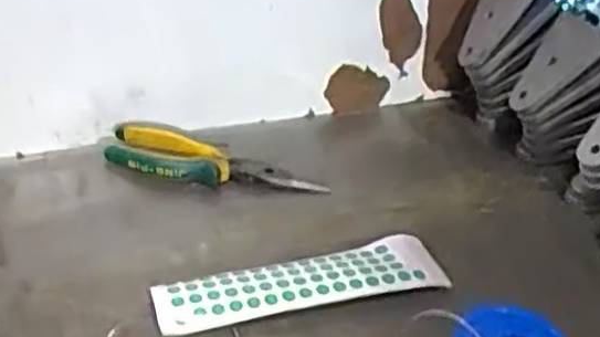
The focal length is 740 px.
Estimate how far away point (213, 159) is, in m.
0.648
